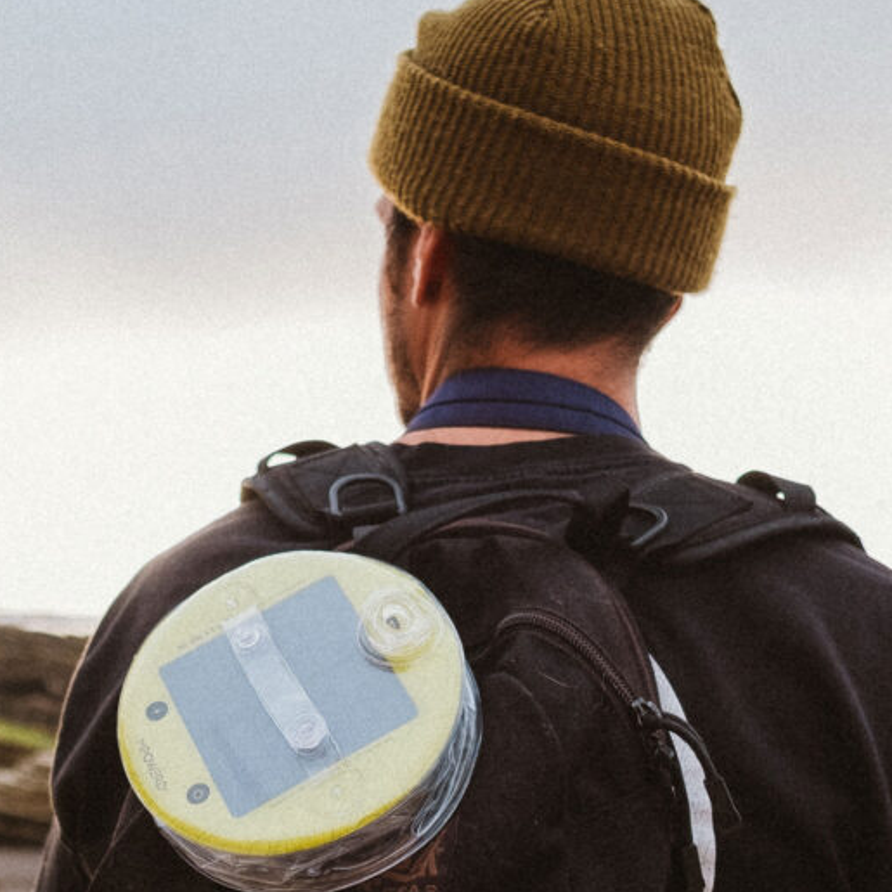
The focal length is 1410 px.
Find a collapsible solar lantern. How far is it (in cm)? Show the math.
Position in the image: (302, 724)
Edges: (137, 795), (461, 650)
Apparent size = √((461 - 137)² + (795 - 650)²) = 355 px
Real size ≈ 12.9 cm
Depth = focal length · real size / apparent size = 1410 · 12.9 / 355 = 51.2 cm
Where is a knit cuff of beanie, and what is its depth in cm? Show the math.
Position in the image: (567, 118)
Edges: (397, 70), (726, 165)
Apparent size = √((726 - 397)² + (165 - 70)²) = 342 px
Real size ≈ 17.6 cm
Depth = focal length · real size / apparent size = 1410 · 17.6 / 342 = 72.6 cm
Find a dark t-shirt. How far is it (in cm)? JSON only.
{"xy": [813, 873], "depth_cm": 62.3}
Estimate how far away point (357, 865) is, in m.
0.509
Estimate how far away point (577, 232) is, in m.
0.706
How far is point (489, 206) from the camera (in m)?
0.712
